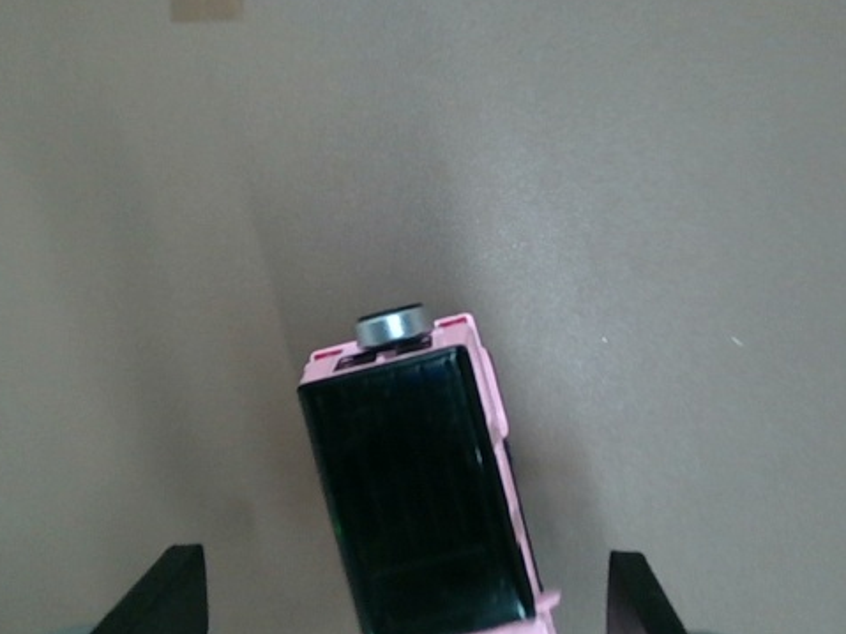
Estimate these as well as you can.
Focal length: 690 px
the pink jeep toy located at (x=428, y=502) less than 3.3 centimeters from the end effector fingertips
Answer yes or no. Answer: yes
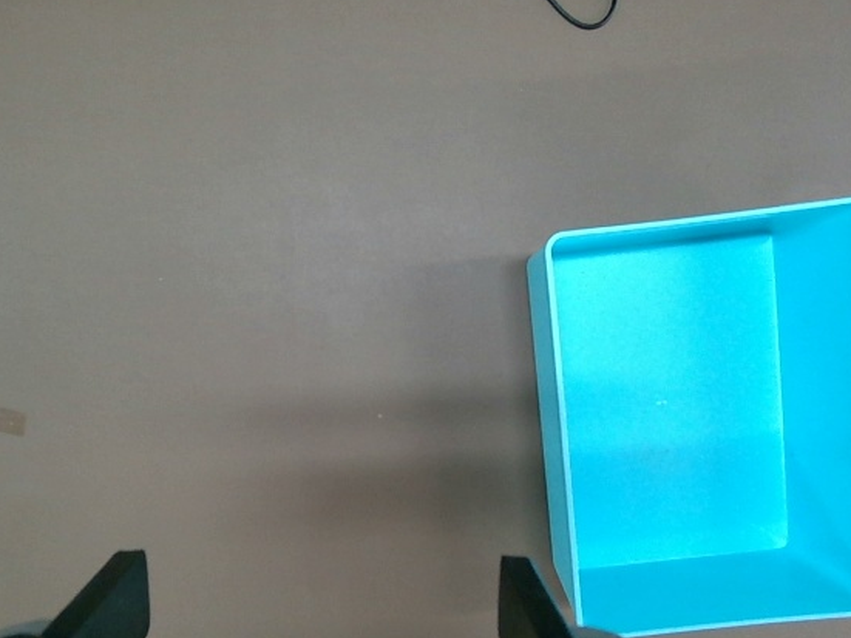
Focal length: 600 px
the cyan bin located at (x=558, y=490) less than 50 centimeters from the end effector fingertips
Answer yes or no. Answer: yes
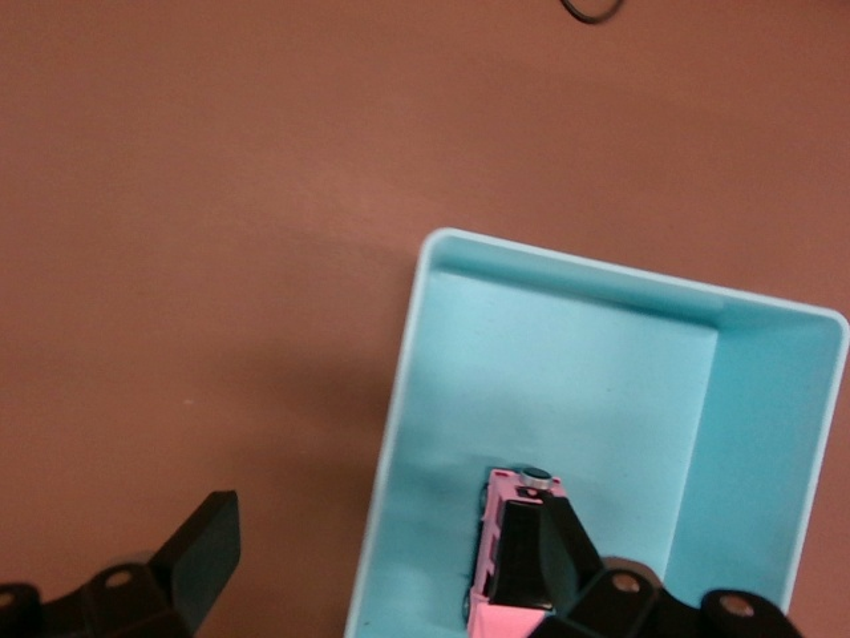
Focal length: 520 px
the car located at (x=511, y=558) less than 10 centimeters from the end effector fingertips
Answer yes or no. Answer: no
